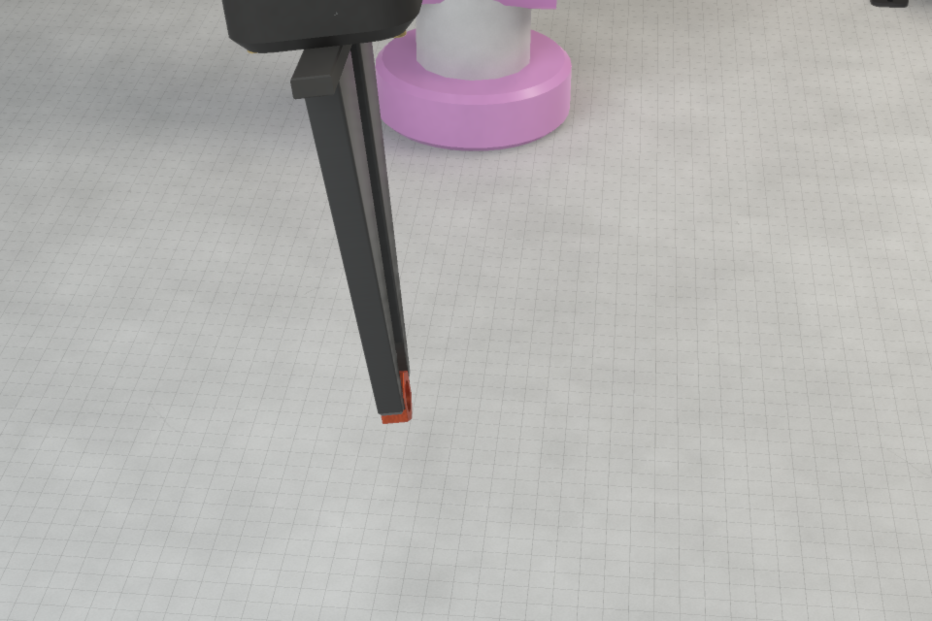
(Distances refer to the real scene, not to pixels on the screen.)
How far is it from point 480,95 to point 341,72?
52.2cm

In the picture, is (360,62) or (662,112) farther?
(662,112)

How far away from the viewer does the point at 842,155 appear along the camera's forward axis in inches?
41.26

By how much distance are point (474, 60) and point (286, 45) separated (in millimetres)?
531

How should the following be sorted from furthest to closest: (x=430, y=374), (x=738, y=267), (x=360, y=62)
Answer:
(x=738, y=267) → (x=430, y=374) → (x=360, y=62)

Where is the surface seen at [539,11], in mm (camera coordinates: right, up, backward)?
(49, 200, -1225)

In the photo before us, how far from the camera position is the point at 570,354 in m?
0.869

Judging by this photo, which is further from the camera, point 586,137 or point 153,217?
point 586,137

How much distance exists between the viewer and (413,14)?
1.698 ft

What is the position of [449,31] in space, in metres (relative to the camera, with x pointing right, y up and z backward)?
(-0.009, 0.157, -1.035)

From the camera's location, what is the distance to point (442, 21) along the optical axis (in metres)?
1.034

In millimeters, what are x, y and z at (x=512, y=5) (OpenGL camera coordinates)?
(26, 171, -1028)

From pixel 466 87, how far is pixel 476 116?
0.019 m

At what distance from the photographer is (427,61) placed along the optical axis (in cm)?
105.5

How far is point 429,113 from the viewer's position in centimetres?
103.8

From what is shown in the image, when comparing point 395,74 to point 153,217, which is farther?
point 395,74

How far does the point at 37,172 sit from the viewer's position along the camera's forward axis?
3.353 ft

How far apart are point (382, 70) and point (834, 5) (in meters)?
0.351

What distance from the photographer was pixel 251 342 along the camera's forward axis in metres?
0.876

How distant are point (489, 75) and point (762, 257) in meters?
0.202

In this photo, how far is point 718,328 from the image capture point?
890 millimetres

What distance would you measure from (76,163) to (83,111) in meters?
0.068

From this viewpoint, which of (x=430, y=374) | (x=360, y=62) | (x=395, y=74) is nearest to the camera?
(x=360, y=62)
